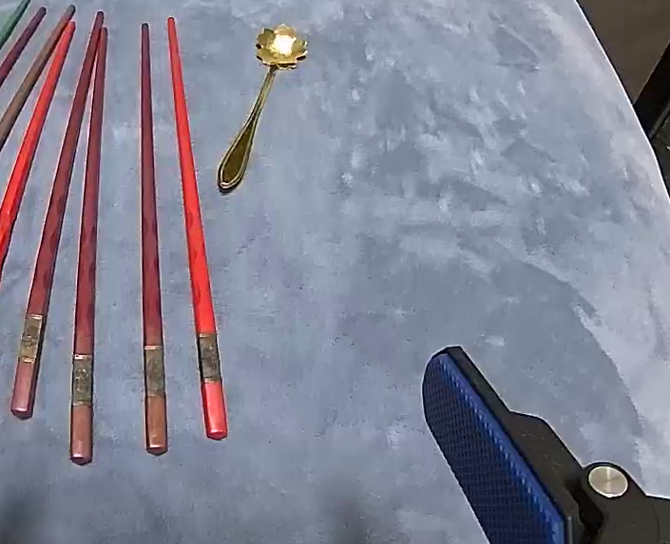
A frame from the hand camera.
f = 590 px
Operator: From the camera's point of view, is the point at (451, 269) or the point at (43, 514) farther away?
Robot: point at (451, 269)
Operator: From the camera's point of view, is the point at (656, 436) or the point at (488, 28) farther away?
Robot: point at (488, 28)
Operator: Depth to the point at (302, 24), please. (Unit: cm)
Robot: 33
